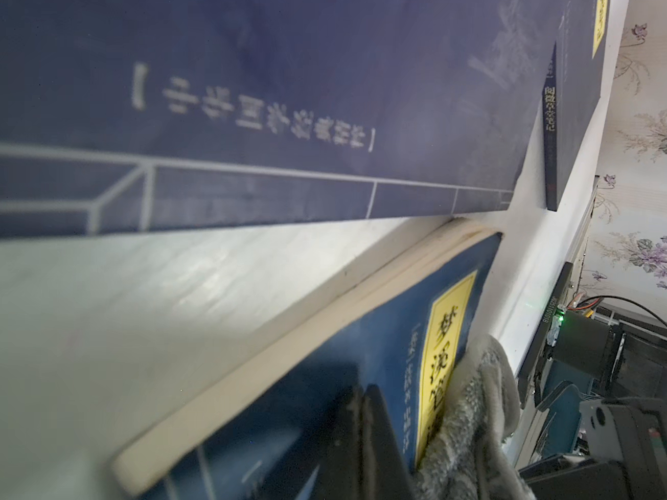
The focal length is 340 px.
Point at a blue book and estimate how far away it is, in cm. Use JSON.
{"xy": [226, 65], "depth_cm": 4.5}
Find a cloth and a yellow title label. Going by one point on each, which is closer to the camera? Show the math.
Cloth: at (482, 408), depth: about 16.8 cm
Yellow title label: at (447, 308), depth: about 12.7 cm
Depths: 12.7 < 16.8
Closer to the camera: yellow title label
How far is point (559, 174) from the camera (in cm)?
26.0
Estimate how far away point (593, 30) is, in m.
0.24
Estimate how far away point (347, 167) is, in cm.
6.8
